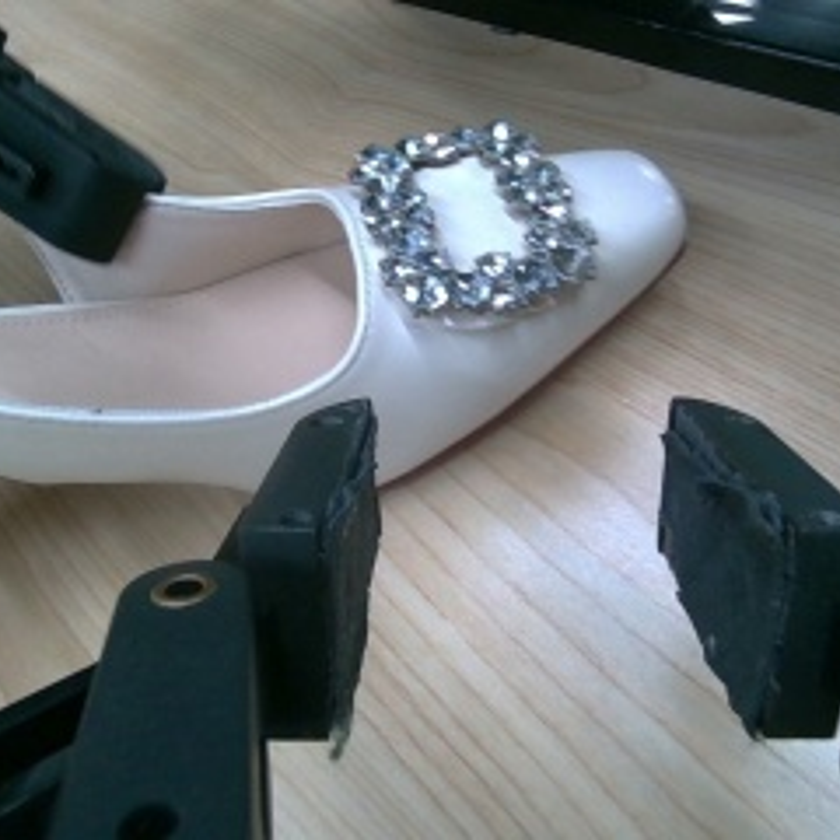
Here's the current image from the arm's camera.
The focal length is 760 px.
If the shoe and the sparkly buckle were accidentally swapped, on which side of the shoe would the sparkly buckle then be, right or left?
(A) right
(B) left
B

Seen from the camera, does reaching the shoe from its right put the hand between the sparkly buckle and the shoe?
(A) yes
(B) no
A

